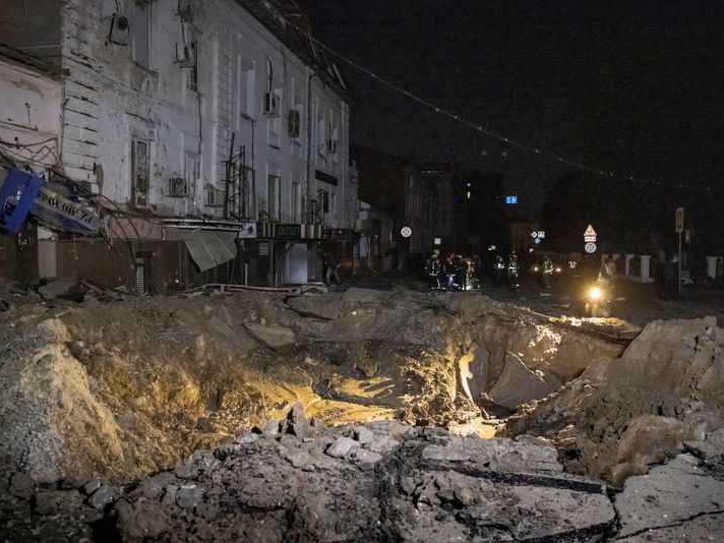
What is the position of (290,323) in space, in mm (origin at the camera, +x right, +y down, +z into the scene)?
(-1623, 1185, 14032)

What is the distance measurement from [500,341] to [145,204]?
9.58m

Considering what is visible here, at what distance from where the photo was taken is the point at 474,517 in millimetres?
5455

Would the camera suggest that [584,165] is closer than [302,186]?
No

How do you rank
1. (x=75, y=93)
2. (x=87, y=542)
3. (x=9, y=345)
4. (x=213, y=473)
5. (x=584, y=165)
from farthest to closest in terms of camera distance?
1. (x=584, y=165)
2. (x=75, y=93)
3. (x=9, y=345)
4. (x=213, y=473)
5. (x=87, y=542)

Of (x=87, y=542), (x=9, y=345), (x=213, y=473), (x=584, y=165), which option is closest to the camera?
(x=87, y=542)

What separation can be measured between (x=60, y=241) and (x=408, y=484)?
9.78m

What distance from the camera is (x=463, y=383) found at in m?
12.7

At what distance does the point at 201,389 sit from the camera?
10.5 meters

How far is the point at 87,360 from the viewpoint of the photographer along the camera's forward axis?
832 centimetres

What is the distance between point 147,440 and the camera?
768 cm

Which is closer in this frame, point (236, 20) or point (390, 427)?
point (390, 427)

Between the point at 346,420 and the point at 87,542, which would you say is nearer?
the point at 87,542

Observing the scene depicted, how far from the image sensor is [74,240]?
12.9 metres

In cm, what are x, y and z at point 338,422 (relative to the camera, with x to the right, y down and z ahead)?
(-40, 252, 1037)

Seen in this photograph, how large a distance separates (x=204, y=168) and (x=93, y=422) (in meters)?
13.5

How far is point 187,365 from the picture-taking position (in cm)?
1064

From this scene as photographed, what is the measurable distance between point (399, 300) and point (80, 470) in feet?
33.5

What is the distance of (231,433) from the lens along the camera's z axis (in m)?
9.11

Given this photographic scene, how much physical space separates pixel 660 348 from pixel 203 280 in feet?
42.9

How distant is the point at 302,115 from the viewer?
28178 millimetres

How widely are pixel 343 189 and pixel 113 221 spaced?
21.4m

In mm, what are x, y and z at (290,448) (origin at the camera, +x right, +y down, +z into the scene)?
(-775, 1917, 6700)
